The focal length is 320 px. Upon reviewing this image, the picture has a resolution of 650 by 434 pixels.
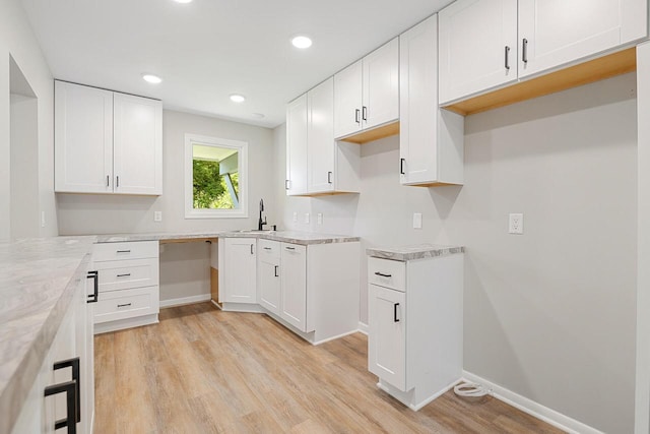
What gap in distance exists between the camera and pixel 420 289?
1.95 metres

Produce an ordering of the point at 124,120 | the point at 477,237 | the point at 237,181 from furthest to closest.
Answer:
the point at 237,181
the point at 124,120
the point at 477,237

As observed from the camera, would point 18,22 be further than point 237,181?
No

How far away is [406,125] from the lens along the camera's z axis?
7.43 ft

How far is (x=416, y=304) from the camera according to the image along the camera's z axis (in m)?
1.93

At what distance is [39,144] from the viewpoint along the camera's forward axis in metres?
2.48

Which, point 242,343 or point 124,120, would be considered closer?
point 242,343

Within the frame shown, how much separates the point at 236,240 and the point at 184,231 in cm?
92

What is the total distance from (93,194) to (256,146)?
6.77 feet

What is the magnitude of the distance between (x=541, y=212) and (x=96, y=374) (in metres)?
3.09

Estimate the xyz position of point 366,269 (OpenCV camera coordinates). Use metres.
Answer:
(0.40, 0.51, 3.09)

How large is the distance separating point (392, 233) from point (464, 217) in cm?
70

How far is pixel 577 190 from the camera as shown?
1.71m

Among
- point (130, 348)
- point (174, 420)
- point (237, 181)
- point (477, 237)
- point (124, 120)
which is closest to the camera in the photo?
point (174, 420)

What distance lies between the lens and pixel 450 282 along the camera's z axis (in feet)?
7.05

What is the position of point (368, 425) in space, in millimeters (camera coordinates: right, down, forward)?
(235, 1132, 1750)

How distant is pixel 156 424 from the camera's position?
175 centimetres

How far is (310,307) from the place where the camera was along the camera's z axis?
9.17 feet

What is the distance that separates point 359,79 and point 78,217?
10.6 ft

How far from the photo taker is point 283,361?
2488 millimetres

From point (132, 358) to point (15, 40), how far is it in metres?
2.29

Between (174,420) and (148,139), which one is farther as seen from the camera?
(148,139)

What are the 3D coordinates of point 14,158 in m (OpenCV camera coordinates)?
(-2.26, -0.43, 2.35)
